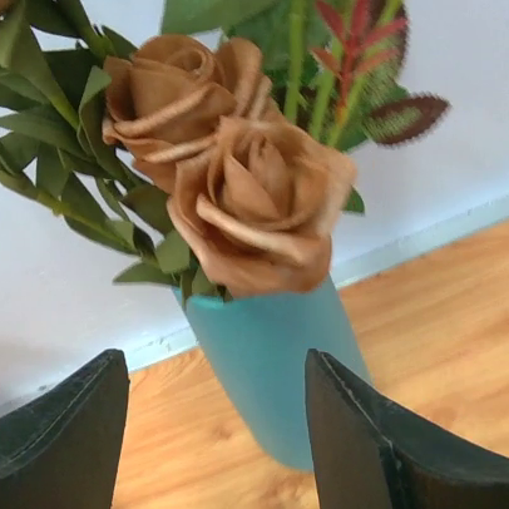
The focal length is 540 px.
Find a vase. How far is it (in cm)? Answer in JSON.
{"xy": [260, 340], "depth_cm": 26.8}
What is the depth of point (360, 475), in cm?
8.9
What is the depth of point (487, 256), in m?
0.446
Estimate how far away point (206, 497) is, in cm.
41.9
